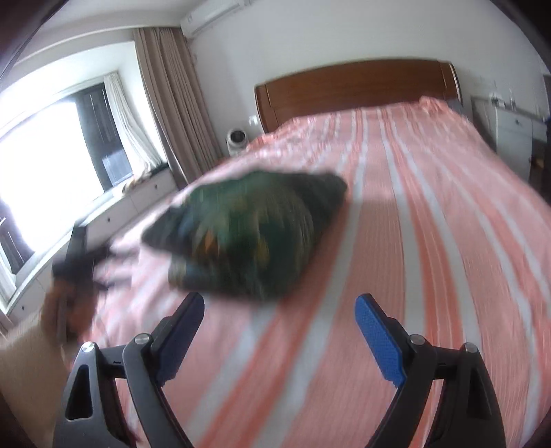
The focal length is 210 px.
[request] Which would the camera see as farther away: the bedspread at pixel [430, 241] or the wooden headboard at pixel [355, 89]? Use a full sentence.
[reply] In terms of distance to the camera, between the bedspread at pixel [430, 241] and the wooden headboard at pixel [355, 89] the larger belongs to the wooden headboard.
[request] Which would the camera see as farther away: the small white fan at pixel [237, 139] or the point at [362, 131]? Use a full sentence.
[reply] In terms of distance to the camera, between the small white fan at pixel [237, 139] and the point at [362, 131] the larger belongs to the small white fan at pixel [237, 139].
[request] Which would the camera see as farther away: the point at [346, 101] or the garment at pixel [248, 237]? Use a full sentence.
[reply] In terms of distance to the camera, between the point at [346, 101] and the garment at pixel [248, 237] the larger belongs to the point at [346, 101].
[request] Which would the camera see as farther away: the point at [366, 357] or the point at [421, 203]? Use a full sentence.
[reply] In terms of distance to the camera, between the point at [366, 357] and the point at [421, 203] the larger belongs to the point at [421, 203].
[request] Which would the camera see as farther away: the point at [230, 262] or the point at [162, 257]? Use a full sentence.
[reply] In terms of distance to the camera, between the point at [230, 262] and the point at [162, 257] the larger belongs to the point at [162, 257].
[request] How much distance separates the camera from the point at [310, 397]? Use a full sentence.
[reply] The point at [310, 397] has a depth from the camera of 18.1 cm.
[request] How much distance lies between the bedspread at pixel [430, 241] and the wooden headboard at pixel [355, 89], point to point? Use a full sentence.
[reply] The straight-line distance between the bedspread at pixel [430, 241] and the wooden headboard at pixel [355, 89] is 164.1 cm.
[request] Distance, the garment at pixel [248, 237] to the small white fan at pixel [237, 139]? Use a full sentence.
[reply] In the real scene, the garment at pixel [248, 237] and the small white fan at pixel [237, 139] are separated by 217.4 cm, point to point.
